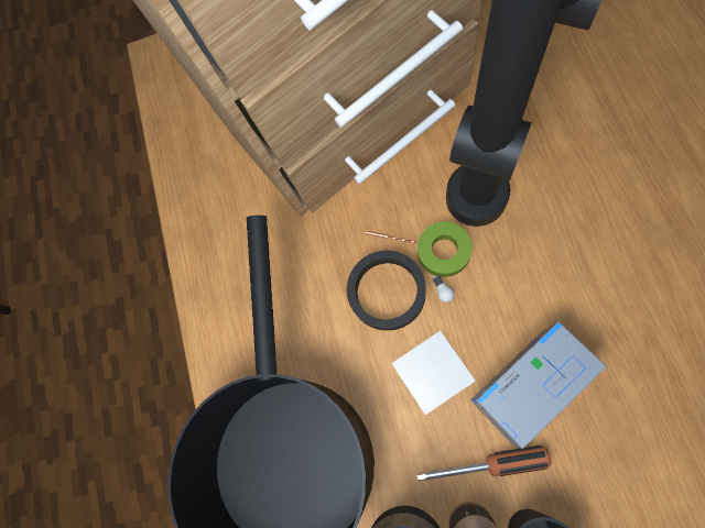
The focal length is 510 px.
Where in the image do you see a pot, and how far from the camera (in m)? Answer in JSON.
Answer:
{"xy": [270, 440], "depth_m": 0.617}

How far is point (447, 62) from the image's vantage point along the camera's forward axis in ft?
1.971

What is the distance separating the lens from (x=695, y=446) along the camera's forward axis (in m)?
0.556

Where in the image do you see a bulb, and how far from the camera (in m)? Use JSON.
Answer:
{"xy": [443, 289], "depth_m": 0.619}

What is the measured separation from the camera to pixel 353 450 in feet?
1.971

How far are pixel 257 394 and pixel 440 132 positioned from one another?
419 mm

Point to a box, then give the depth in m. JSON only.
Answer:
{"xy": [538, 384], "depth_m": 0.519}

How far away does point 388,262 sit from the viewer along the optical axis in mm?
651

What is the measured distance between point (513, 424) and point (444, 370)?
0.115 metres

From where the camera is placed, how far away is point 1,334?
5.371ft

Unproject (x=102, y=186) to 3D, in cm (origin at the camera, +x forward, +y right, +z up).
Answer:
(172.5, -84.2, 26.2)

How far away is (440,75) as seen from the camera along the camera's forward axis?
61.4 cm

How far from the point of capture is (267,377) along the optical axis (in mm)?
526

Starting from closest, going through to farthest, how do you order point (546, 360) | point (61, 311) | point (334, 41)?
point (334, 41)
point (546, 360)
point (61, 311)

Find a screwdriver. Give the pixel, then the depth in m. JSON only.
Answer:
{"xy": [499, 463], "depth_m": 0.557}

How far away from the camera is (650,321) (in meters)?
0.595

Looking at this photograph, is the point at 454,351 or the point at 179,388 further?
the point at 179,388

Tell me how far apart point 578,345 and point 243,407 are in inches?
15.46

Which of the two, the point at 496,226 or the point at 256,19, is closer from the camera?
the point at 256,19

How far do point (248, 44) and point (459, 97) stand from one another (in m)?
0.400

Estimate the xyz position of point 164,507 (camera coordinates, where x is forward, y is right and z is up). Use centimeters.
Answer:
(143.0, -52.5, -68.3)
